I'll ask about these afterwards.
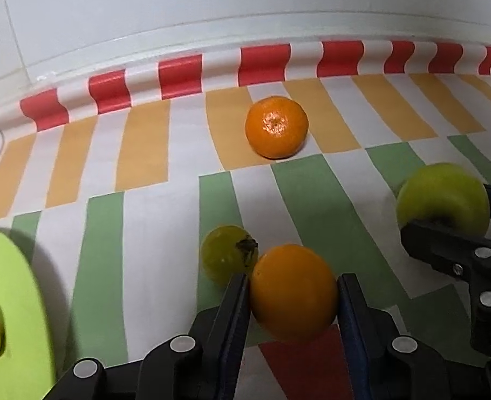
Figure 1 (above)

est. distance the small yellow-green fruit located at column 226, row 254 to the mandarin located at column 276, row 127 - 9.3cm.
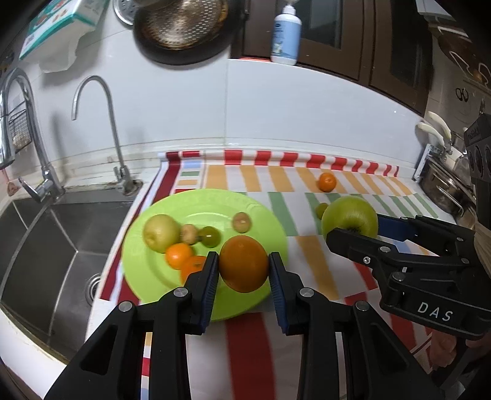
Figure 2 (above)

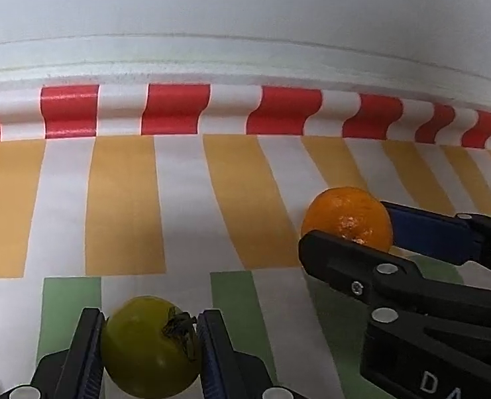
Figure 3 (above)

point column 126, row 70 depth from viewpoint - 23.6cm.
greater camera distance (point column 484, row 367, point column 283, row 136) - Point column 283, row 136.
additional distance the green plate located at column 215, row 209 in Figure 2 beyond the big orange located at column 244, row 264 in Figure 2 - 19.4cm.
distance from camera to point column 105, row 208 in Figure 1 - 20.2cm.
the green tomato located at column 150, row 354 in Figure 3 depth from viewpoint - 9.1cm.
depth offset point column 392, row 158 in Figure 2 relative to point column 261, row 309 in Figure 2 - 28.8cm.
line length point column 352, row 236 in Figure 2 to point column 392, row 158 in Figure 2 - 59.1cm.
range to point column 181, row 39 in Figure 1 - 26.9cm.
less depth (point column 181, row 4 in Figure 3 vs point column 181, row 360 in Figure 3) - Point column 181, row 360 in Figure 3.
